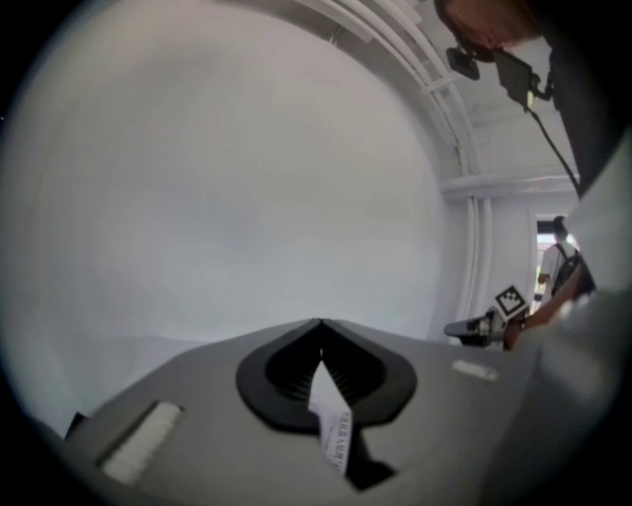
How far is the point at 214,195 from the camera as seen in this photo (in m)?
0.304

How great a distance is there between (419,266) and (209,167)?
1.213m

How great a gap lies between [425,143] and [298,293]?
1.637m

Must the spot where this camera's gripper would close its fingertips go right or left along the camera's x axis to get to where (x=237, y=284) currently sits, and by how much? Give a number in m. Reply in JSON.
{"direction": "left", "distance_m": 0.212}

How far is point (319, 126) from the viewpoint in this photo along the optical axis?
0.442m

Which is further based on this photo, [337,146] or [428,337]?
[428,337]

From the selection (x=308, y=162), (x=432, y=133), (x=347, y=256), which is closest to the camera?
(x=308, y=162)

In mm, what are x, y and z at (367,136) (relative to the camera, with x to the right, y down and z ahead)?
(246, -545, 584)

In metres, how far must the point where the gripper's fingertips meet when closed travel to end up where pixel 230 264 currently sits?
0.323

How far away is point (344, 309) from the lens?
58.9 cm

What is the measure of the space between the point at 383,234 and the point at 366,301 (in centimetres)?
33.3

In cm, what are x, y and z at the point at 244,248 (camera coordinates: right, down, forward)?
(-18.4, -0.8, 36.1)

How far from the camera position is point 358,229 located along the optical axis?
59.1 cm

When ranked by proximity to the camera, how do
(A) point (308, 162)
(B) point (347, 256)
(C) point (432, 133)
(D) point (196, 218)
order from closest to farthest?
(D) point (196, 218), (A) point (308, 162), (B) point (347, 256), (C) point (432, 133)

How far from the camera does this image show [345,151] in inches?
20.34

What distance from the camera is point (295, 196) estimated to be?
42.8 centimetres

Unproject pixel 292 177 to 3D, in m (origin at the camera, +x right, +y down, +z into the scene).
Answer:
(-0.069, -0.222, 0.416)

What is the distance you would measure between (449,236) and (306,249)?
1.749 meters

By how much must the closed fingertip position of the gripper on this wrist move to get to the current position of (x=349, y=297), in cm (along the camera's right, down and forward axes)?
(13.0, 14.1, 48.8)

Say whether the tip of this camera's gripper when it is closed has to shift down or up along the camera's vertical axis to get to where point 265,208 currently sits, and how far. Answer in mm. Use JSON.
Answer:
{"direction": "up", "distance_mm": 171}

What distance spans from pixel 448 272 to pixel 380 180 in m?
1.455

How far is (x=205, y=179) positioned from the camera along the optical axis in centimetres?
28.7

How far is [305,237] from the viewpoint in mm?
461

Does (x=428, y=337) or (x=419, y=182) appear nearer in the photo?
(x=419, y=182)

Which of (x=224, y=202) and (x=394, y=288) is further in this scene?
(x=394, y=288)

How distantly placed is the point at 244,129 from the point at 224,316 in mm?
508

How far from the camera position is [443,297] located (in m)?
1.308
